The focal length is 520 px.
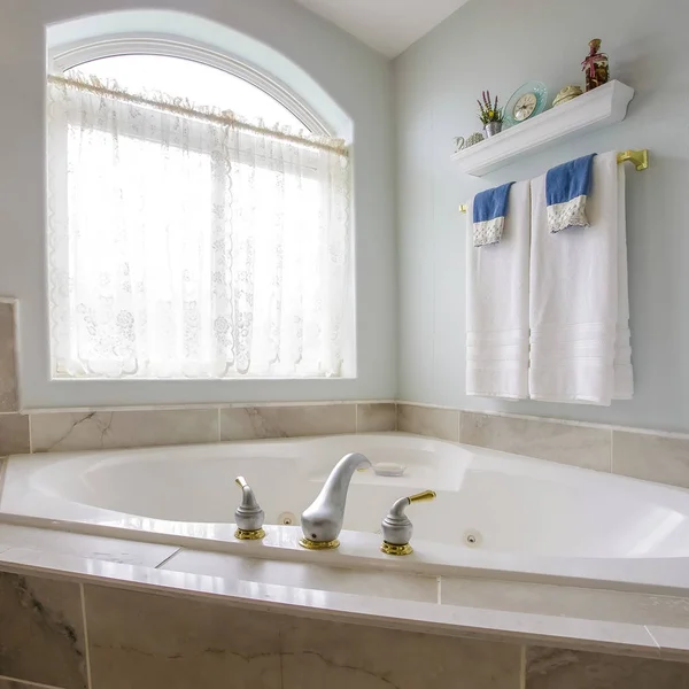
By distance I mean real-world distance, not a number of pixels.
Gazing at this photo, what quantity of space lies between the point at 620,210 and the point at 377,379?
1257 millimetres

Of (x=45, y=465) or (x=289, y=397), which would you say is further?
(x=289, y=397)

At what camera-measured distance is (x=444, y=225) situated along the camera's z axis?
7.17 feet

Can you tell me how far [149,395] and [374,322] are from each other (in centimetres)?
104

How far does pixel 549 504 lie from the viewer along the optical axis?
5.08 ft

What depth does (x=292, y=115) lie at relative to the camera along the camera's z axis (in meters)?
2.41

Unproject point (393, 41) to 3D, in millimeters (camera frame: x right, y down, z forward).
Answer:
(225, -1396, 2395)

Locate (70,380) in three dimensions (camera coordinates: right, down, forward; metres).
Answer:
(-0.94, 0.12, 1.79)

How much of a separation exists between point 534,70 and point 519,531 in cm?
155

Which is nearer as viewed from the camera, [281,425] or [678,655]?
[678,655]

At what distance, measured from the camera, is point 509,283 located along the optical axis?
5.79ft

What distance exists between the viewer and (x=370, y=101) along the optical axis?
245 cm

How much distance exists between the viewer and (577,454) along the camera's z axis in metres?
1.63

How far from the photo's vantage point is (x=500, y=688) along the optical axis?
0.65 meters

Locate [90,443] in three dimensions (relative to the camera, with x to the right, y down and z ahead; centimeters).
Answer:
(-88, 34, 180)

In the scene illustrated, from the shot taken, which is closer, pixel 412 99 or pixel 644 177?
pixel 644 177

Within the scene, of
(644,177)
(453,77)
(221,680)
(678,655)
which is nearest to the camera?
(678,655)

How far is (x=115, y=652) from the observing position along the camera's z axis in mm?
786

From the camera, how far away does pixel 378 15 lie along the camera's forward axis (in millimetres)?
2234

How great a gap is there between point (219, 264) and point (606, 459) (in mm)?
1522

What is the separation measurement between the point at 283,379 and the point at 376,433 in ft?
1.59

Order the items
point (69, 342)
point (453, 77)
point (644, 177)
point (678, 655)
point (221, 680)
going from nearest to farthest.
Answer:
point (678, 655) < point (221, 680) < point (644, 177) < point (69, 342) < point (453, 77)

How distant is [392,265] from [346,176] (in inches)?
18.3
